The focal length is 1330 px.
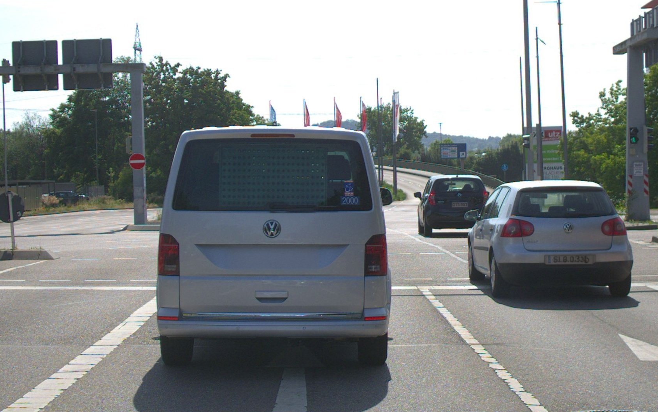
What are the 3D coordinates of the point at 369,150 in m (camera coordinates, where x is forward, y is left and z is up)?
(9.88, -0.30, 0.41)

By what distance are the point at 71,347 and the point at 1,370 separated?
4.81 ft

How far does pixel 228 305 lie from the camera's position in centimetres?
977

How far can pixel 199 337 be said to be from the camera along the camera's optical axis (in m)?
9.73

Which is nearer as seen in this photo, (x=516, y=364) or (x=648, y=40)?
(x=516, y=364)

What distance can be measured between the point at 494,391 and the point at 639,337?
3.77m

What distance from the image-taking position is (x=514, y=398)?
9252mm

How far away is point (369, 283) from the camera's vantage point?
9.87 meters

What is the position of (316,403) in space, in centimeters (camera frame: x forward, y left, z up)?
(923, 9, -135)

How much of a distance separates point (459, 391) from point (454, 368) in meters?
1.17

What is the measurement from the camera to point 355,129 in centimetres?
1032

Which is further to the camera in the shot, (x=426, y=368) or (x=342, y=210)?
(x=426, y=368)

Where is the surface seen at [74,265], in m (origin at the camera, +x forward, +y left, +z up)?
(22.85, 4.35, -1.01)

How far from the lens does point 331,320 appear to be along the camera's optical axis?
32.1ft

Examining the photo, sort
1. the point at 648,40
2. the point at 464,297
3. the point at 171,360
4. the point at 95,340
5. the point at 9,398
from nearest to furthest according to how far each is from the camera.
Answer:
1. the point at 9,398
2. the point at 171,360
3. the point at 95,340
4. the point at 464,297
5. the point at 648,40

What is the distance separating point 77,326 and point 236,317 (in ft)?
14.3

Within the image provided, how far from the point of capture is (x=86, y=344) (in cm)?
1231

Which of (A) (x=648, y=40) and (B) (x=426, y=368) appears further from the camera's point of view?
(A) (x=648, y=40)

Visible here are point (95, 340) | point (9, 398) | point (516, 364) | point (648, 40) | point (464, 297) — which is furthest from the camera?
point (648, 40)

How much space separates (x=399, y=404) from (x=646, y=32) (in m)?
38.7

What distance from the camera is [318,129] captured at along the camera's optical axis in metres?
10.1

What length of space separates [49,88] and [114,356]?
38.6m

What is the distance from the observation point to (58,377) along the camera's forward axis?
10313mm
